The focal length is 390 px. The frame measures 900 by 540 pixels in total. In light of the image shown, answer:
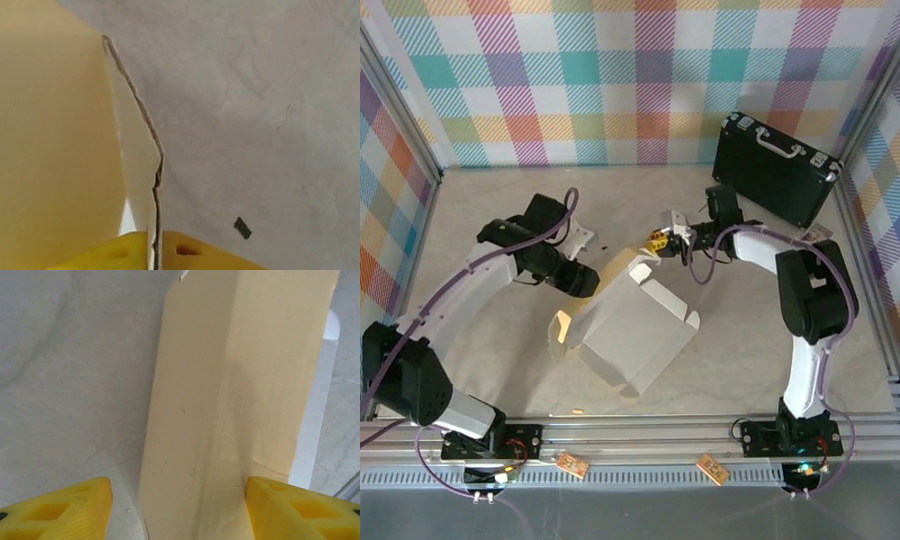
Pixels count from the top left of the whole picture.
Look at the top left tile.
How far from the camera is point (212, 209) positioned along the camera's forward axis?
279 mm

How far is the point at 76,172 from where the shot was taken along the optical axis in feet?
0.31

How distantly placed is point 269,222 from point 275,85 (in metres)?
0.17

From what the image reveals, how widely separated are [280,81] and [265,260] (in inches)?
8.40

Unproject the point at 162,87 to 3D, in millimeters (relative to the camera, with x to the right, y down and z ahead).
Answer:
(-16, -44, 358)

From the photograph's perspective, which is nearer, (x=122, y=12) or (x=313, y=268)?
(x=313, y=268)

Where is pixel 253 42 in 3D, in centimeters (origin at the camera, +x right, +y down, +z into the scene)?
(8.6, -11.0, 46.2)

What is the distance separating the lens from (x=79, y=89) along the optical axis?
8.9cm

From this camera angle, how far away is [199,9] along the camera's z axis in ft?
1.60

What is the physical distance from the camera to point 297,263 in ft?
0.88

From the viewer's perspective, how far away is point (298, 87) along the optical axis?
41.8cm

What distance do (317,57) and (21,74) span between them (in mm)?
451

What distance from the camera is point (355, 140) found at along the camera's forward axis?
380 millimetres

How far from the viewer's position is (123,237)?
8.9 cm

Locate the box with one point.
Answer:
(33, 119)

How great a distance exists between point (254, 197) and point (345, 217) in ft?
0.24

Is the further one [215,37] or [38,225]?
[215,37]

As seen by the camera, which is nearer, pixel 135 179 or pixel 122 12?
pixel 135 179
